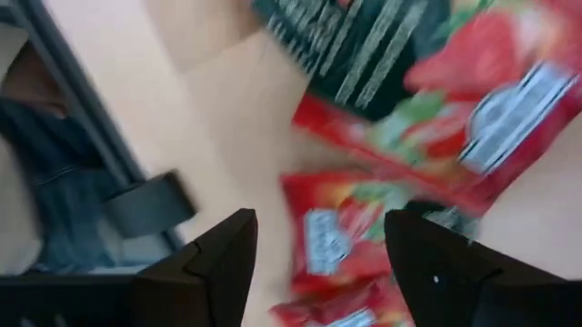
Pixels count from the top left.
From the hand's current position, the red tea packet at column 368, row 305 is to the right.
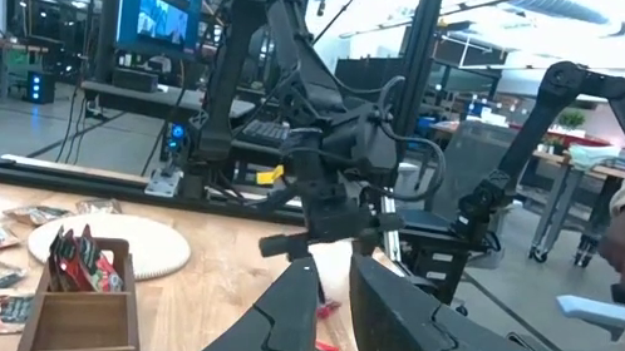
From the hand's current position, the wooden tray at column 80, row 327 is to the left.
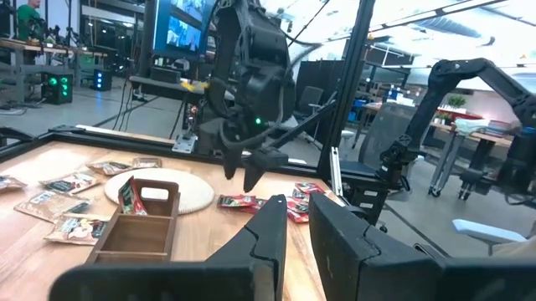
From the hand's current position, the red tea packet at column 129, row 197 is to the left.
